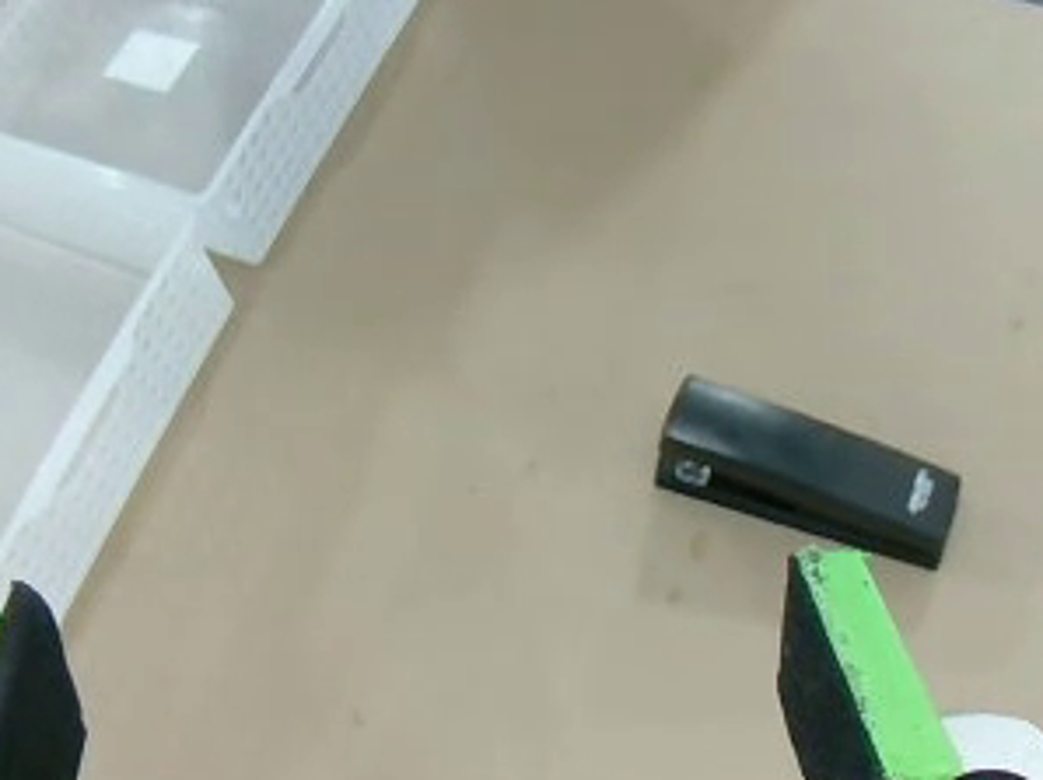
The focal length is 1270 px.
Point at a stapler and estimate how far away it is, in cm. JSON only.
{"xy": [803, 470], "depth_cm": 45.4}
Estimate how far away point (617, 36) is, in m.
0.626
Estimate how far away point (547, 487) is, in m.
0.518
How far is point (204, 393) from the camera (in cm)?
57.2
